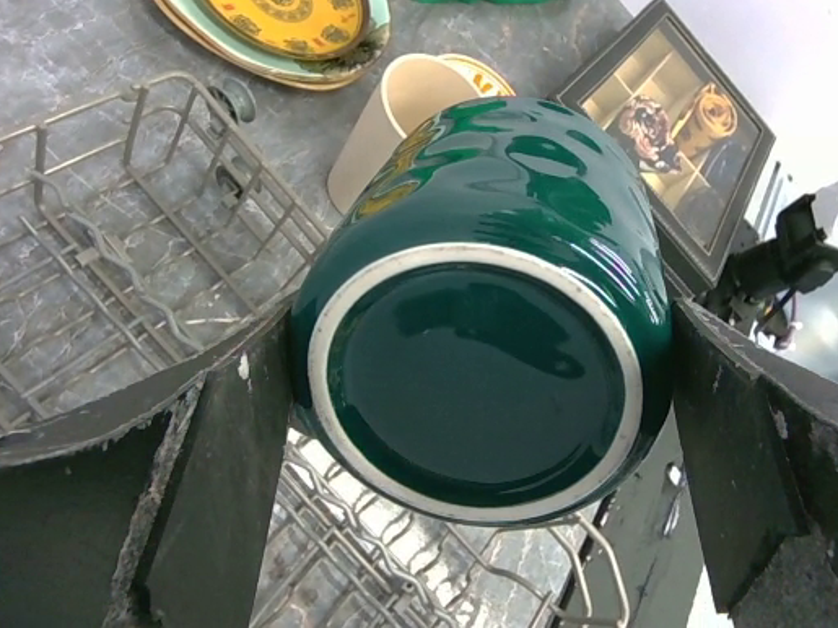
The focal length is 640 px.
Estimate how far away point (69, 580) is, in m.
0.066
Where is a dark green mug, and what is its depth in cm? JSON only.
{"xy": [480, 319], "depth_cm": 11.7}
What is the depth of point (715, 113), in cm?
78.8
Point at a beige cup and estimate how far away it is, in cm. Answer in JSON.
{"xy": [420, 83], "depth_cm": 46.4}
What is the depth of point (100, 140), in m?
0.419
